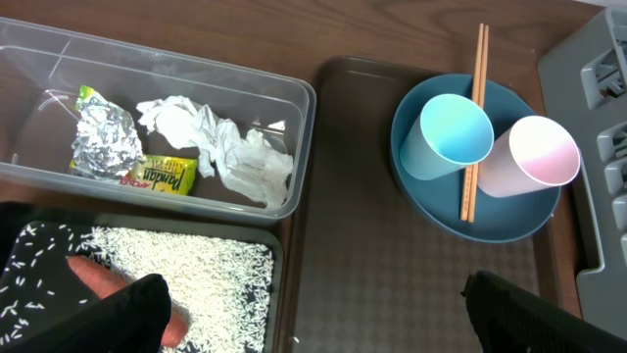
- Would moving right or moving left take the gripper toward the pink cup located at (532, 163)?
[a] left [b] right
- [b]
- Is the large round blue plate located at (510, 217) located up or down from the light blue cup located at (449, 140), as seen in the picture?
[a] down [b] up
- [a]
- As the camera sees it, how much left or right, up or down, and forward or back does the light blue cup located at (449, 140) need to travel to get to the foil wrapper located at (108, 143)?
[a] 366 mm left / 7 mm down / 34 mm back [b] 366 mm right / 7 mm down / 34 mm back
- [a]
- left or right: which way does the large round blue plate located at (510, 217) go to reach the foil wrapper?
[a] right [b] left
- [b]
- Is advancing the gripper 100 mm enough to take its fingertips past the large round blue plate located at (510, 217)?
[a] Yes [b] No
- [b]
